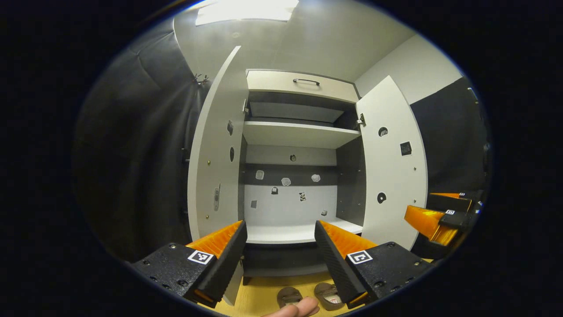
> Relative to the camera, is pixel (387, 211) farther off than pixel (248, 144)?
No
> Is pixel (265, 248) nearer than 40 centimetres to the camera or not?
No
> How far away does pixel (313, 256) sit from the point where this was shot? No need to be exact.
Somewhere near 53 centimetres.
